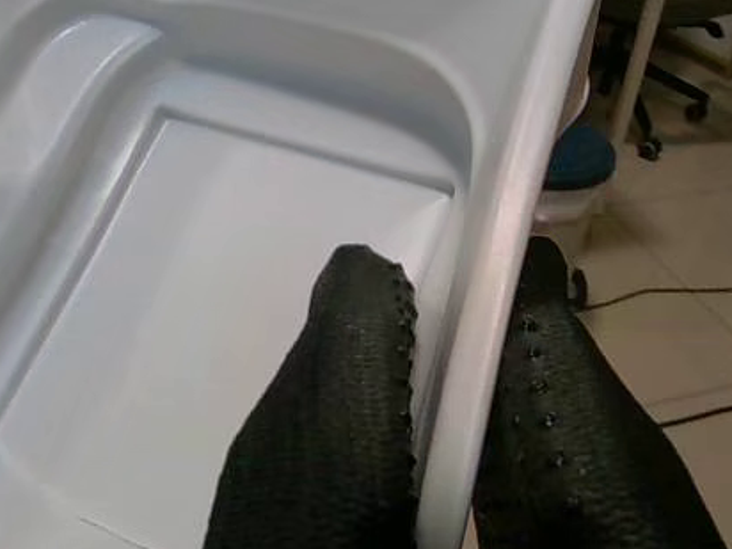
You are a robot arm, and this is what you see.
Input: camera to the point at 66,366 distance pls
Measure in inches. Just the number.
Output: 5.2
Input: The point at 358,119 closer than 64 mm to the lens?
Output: no
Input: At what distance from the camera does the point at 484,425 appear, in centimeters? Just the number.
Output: 6.9
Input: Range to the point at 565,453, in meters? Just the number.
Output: 0.061
